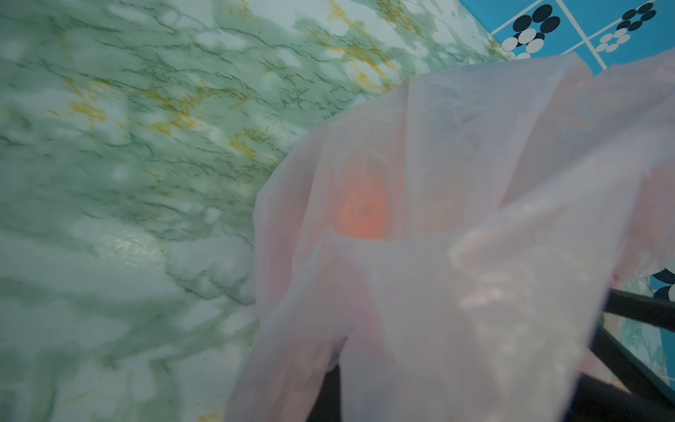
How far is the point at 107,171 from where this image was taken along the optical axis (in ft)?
0.391

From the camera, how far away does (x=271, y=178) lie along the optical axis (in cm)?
15.4

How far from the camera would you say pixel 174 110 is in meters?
0.138

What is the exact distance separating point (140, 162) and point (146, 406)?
11.1cm

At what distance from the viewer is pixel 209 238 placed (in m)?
0.135

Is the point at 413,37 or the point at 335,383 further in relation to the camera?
the point at 413,37

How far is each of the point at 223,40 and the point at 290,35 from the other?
0.051 meters

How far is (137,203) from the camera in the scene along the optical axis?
0.122m

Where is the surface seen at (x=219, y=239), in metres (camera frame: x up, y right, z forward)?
(-0.024, -0.078, 0.137)

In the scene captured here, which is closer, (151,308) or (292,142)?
(151,308)

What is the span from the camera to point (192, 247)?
0.130 m

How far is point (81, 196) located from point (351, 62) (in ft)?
0.649

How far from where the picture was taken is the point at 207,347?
0.125 m

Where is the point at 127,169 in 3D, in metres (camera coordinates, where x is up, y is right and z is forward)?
(0.013, -0.118, 0.123)

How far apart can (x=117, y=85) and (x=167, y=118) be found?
0.026m

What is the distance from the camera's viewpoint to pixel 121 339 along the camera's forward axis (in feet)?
0.362

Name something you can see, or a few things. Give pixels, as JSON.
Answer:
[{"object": "orange", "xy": [363, 212]}]

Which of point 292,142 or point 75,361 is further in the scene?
point 292,142
